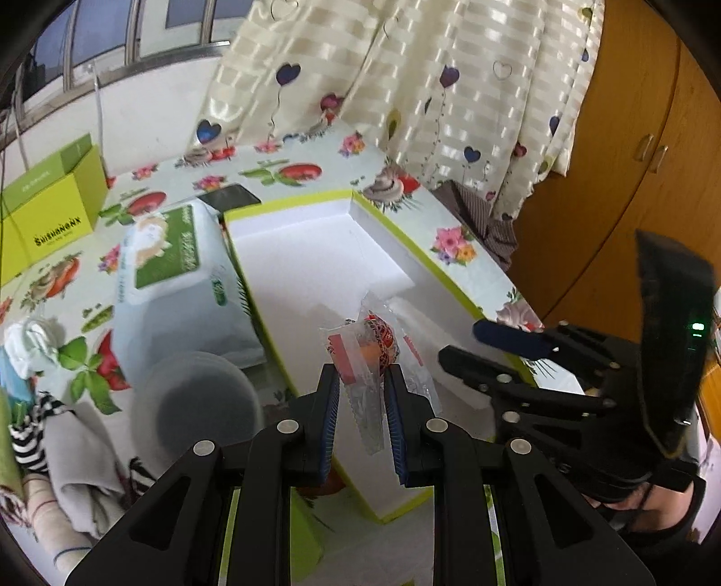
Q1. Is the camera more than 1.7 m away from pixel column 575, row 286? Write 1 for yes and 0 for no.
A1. 0

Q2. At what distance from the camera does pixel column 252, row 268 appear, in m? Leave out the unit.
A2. 0.242

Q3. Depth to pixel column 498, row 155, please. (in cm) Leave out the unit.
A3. 61.0

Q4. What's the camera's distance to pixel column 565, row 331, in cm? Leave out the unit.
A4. 15.5

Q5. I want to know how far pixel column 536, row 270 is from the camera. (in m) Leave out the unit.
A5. 0.827

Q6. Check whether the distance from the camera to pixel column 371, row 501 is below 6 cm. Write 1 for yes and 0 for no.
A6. 0

